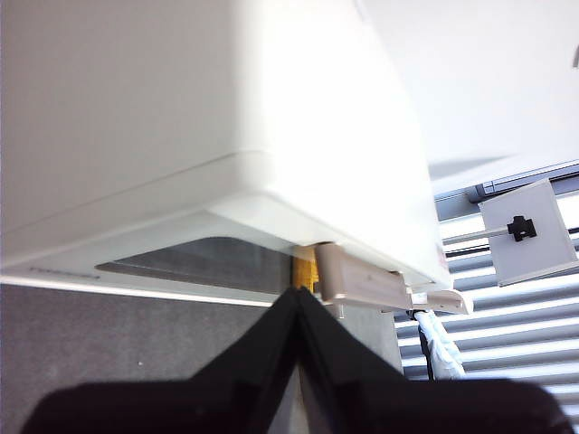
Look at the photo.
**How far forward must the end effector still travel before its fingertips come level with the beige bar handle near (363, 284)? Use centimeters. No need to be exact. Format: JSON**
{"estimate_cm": 9}

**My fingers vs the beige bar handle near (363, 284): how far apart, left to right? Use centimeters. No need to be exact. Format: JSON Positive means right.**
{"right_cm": 3}

